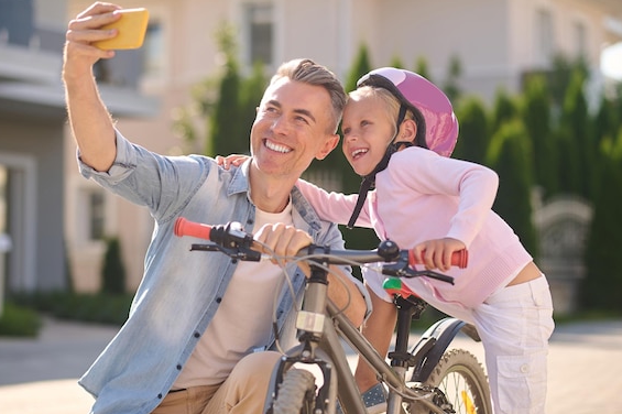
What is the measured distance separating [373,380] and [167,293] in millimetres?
856

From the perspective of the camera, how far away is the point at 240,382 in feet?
12.7

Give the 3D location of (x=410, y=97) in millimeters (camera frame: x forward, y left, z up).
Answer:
(4209, -356, 394)

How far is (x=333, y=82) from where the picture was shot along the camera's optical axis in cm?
416

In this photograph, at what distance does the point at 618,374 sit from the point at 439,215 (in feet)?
21.8

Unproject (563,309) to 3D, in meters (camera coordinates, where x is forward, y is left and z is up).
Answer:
(20.20, -4.35, -1.78)

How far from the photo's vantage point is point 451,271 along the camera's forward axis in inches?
165

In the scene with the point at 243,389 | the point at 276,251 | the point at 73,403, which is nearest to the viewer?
the point at 276,251

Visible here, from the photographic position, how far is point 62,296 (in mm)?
18409

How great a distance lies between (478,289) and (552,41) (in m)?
25.0

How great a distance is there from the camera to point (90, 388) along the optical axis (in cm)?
407

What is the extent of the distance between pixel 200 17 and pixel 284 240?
80.3ft

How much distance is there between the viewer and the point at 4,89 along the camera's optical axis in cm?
1731

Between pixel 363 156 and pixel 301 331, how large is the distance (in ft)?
3.52

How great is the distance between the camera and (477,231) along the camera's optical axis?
3.60 m

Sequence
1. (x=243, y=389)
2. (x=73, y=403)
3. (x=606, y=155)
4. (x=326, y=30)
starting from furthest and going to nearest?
(x=326, y=30)
(x=606, y=155)
(x=73, y=403)
(x=243, y=389)

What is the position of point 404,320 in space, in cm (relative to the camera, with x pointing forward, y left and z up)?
(432, -35, -42)

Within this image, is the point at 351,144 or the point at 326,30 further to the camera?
the point at 326,30

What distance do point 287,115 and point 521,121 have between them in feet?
59.3

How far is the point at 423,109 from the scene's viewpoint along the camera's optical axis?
4.24m

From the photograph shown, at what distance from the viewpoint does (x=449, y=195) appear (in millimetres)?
4037

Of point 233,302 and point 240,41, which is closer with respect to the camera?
point 233,302

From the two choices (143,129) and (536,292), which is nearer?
(536,292)
